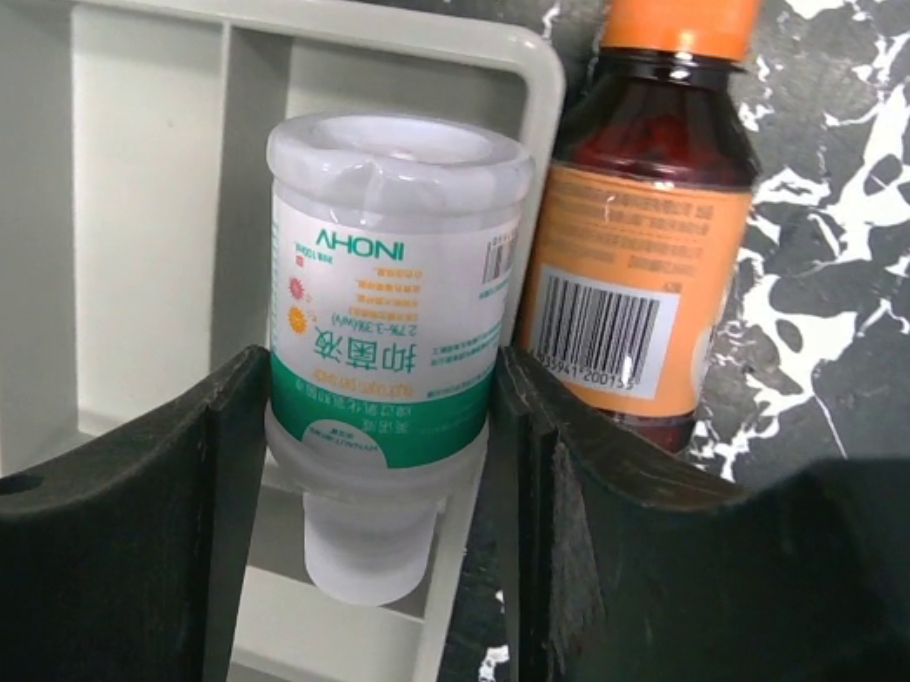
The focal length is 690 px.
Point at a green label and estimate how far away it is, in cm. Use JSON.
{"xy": [427, 432], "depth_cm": 12.2}
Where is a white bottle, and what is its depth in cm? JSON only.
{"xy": [395, 206], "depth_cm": 10.1}
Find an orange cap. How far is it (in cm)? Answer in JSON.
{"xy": [670, 6], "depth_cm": 12.6}
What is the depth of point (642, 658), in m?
0.067
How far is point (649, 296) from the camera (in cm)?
13.3
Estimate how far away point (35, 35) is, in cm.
17.5
